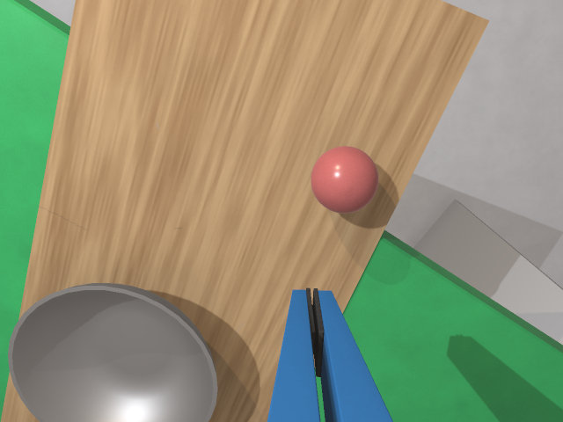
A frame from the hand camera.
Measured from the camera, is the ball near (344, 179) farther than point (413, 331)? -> no
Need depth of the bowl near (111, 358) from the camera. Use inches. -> That's 12.3 inches.
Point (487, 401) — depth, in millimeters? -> It's roughly 311 millimeters from the lens.
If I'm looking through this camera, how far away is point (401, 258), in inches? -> Roughly 10.9 inches.
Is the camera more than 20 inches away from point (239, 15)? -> no
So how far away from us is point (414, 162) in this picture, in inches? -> Somewhere near 10.0 inches.
